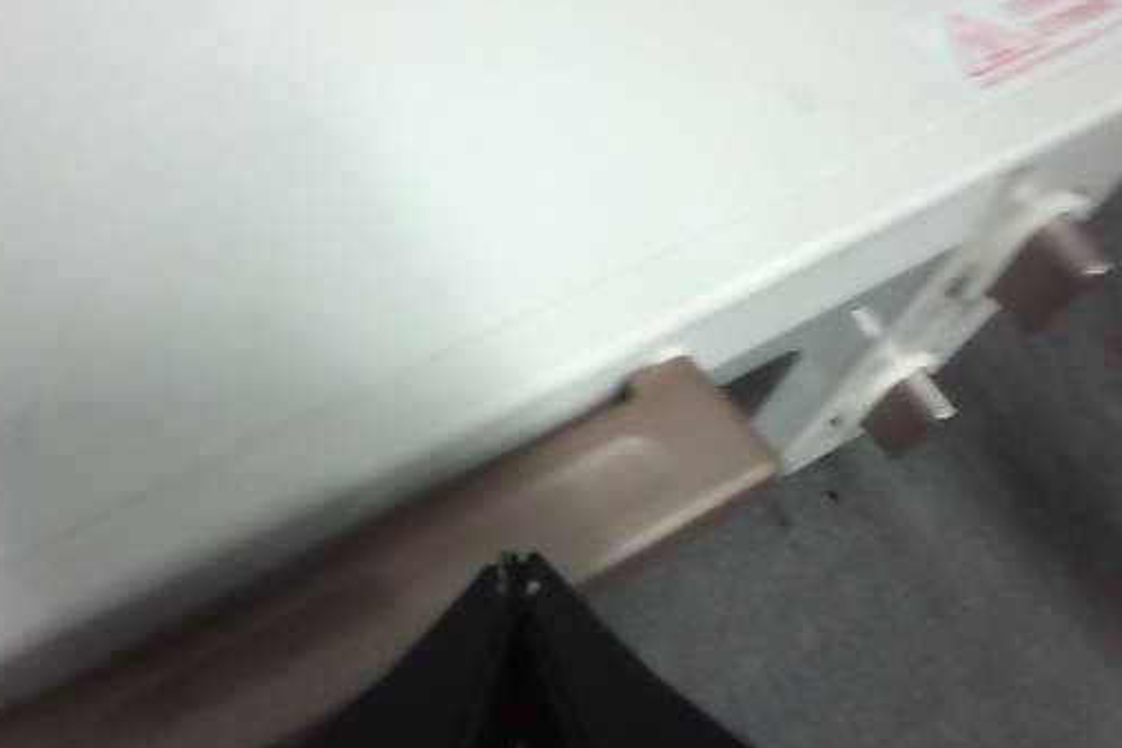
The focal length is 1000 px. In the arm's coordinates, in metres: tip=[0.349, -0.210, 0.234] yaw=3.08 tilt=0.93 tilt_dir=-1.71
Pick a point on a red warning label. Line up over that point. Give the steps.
Red warning label: at (1027, 25)
Spot straight below the gripper: (515, 663)
Error right in the image ≈ 0.105 m
Error up in the image ≈ 0.132 m
Image right, in the arm's axes = (cos(yaw), sin(yaw)) = (cos(3.08), sin(3.08)) = (-0.998, 0.062)
Image up, in the arm's axes = (-sin(yaw), cos(yaw)) = (-0.062, -0.998)
Move = error right × image right + error up × image up = 0.105 × (-0.998, 0.062) + 0.132 × (-0.062, -0.998) = (-0.113, -0.125) m
Target = tip + move = (0.349, -0.210) + (-0.113, -0.125) = (0.236, -0.335) m
Distance to move = √((-0.113)² + (-0.125)²) = 0.169 m
Lined up before moving (within 0.02 m)? 0.169 ≥ 0.02, so no
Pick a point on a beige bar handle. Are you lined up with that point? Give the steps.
Beige bar handle: at (455, 562)
Spot straight below the gripper: (515, 663)
Error right in the image ≈ -0.008 m
Error up in the image ≈ 0.019 m
Image right, in the arm's axes = (cos(yaw), sin(yaw)) = (cos(3.08), sin(3.08)) = (-0.998, 0.062)
Image up, in the arm's axes = (-sin(yaw), cos(yaw)) = (-0.062, -0.998)
Move = error right × image right + error up × image up = -0.008 × (-0.998, 0.062) + 0.019 × (-0.062, -0.998) = (0.007, -0.019) m
Target = tip + move = (0.349, -0.210) + (0.007, -0.019) = (0.356, -0.229) m
Distance to move = √(0.007² + (-0.019)²) = 0.02025 m
Lined up (within 0.02 m)? 0.02025 ≥ 0.02, so no
